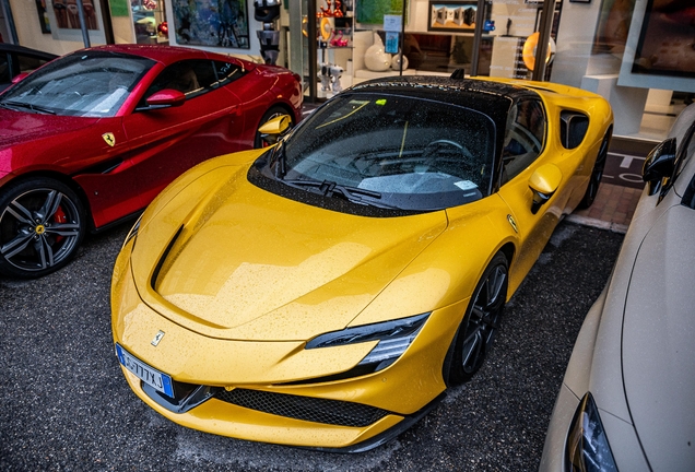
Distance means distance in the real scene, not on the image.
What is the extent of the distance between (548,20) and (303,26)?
12.1 ft

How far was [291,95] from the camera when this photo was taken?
5.33 metres

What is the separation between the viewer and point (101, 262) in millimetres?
3547

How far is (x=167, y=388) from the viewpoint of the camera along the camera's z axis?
1835mm

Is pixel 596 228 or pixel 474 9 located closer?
pixel 596 228

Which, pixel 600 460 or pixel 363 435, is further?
pixel 363 435

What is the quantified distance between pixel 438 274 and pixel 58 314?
2237 mm

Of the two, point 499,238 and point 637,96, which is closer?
point 499,238

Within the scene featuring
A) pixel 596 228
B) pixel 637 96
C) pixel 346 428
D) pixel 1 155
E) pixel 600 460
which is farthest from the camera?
pixel 637 96

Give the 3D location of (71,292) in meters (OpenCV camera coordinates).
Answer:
(-1.67, 0.34, 3.19)

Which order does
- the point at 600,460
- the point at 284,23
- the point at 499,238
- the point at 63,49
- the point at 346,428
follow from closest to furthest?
the point at 600,460 → the point at 346,428 → the point at 499,238 → the point at 284,23 → the point at 63,49

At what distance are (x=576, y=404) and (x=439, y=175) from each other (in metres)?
1.28

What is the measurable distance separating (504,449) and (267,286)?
113 cm

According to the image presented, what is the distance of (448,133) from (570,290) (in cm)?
136

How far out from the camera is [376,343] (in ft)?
5.79

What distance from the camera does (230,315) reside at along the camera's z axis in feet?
6.11

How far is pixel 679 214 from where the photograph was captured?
85.1 inches

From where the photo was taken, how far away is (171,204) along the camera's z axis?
2.62m

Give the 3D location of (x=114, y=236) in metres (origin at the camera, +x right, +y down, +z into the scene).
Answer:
(-1.75, 0.00, 3.95)

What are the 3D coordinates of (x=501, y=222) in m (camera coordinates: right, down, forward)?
(0.70, -0.06, 2.38)

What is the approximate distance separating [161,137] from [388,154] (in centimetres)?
201

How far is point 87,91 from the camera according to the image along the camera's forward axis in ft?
12.6

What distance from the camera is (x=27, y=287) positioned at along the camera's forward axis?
128 inches
